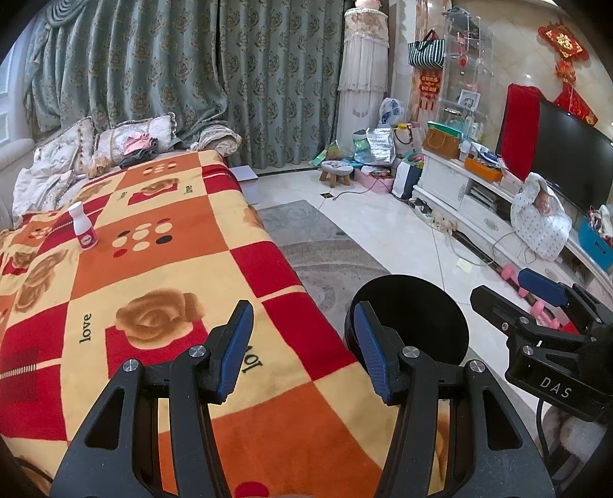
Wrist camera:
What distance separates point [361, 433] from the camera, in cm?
Around 17.8 cm.
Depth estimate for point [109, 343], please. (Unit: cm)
Roughly 22.5 cm from the viewpoint.
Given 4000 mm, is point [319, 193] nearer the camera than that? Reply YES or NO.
YES
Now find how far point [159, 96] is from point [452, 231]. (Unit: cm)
My estimate is 232.6 cm.
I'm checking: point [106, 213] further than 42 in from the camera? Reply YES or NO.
NO
